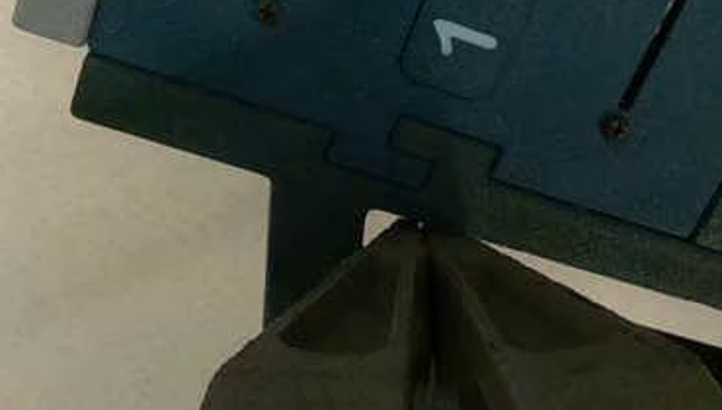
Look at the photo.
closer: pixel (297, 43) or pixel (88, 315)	pixel (297, 43)
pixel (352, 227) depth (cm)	13.2
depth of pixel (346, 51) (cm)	11.8
